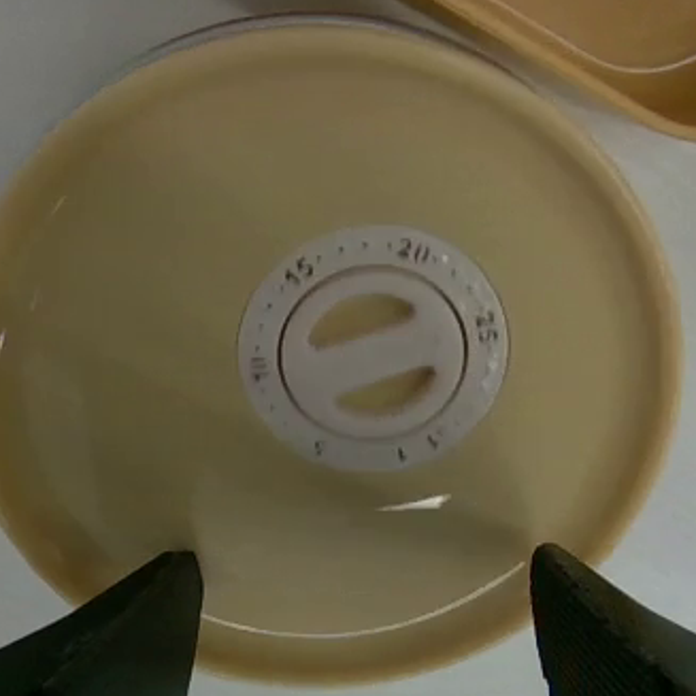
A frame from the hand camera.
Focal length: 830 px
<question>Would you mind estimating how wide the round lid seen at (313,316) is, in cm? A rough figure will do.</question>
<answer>11 cm</answer>
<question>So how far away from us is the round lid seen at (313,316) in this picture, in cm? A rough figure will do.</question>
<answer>13 cm</answer>
